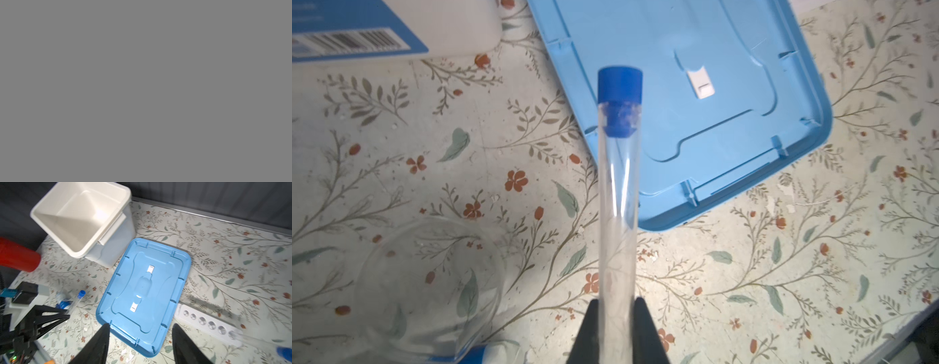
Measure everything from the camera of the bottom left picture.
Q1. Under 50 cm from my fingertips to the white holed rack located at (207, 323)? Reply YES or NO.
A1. YES

